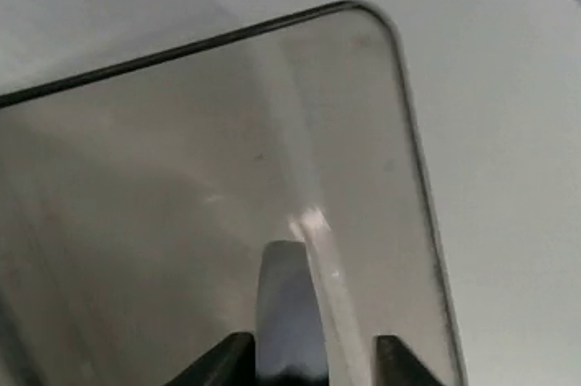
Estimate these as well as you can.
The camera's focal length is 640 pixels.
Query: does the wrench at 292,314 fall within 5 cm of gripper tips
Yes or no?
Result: Yes.
